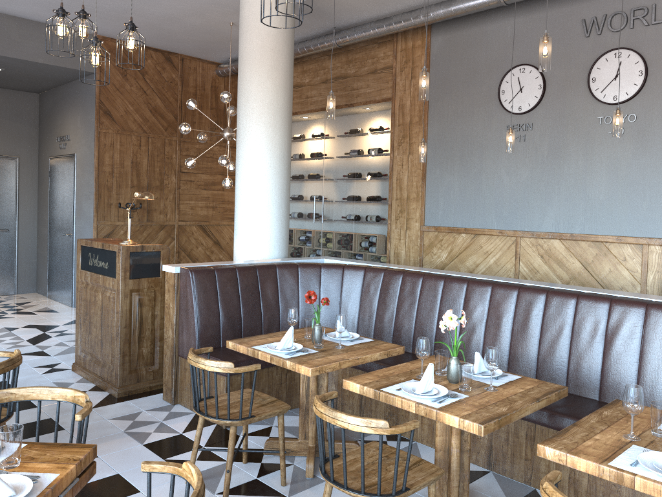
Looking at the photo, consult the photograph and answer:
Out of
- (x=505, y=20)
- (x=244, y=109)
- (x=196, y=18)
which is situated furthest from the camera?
(x=196, y=18)

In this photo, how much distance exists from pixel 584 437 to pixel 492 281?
6.90 ft

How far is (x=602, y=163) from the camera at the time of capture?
19.2 ft

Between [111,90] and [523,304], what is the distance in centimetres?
687

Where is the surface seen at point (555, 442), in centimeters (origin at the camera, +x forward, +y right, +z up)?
(229, 90, -88)

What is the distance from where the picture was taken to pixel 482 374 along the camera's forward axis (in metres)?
3.22

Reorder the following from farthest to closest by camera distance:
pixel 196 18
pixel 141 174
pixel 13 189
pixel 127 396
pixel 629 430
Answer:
pixel 13 189
pixel 141 174
pixel 196 18
pixel 127 396
pixel 629 430

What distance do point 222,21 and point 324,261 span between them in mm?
3722

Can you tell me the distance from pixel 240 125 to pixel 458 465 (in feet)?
13.6

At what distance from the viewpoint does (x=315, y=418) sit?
3768 mm

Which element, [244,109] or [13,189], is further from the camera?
[13,189]

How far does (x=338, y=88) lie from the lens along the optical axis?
28.1 feet

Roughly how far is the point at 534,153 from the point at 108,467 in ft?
16.9

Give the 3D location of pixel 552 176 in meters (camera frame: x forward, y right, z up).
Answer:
(6.22, 2.40, 0.51)

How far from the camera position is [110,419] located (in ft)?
14.5

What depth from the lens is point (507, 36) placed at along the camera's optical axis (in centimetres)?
661

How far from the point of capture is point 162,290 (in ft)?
17.0

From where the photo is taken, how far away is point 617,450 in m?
2.24

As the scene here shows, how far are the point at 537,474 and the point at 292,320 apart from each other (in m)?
1.80

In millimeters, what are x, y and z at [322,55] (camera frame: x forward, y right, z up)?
(8820, -124, 2596)

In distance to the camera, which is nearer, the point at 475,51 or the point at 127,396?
the point at 127,396

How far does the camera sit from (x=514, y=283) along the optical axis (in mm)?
4320

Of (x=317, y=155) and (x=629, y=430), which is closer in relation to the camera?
(x=629, y=430)
